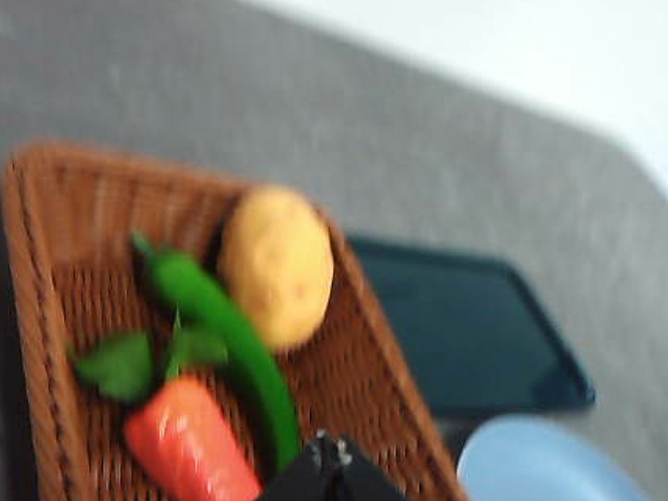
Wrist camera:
camera range to the carrot at (190, 450) ... 30 cm.
farther one between the green pepper at (227, 342) and the brown wicker basket at (38, 331) ... The green pepper.
width (the yellowish-tan potato at (276, 265)) ... 7 cm.
camera-to-yellowish-tan potato at (276, 265) distance ... 37 cm.
